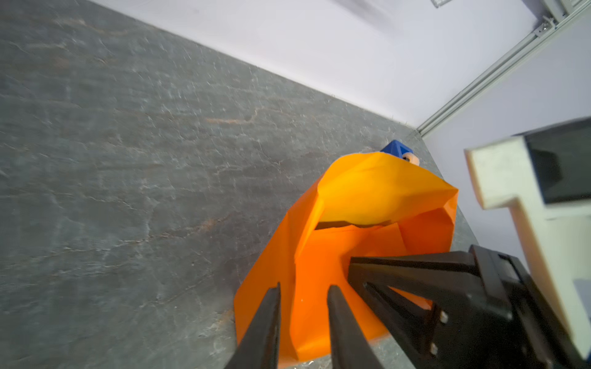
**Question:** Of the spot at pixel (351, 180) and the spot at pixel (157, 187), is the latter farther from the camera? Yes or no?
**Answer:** Yes.

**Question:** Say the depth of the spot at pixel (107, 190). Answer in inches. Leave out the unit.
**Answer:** 9.1

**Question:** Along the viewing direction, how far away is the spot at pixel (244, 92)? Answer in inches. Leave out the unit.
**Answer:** 16.4

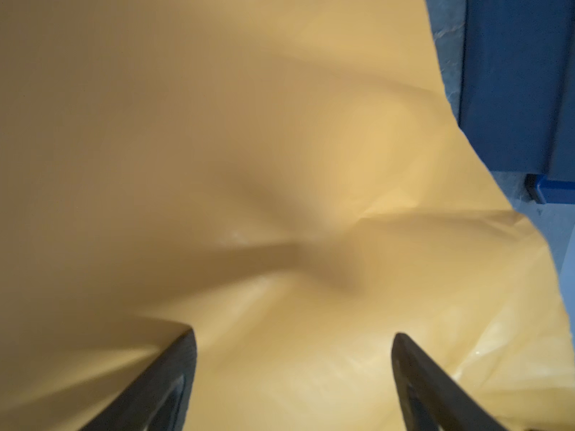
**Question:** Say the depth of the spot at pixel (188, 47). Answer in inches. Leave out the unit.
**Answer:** 3.1

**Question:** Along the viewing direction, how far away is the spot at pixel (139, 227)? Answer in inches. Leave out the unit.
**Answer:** 3.4

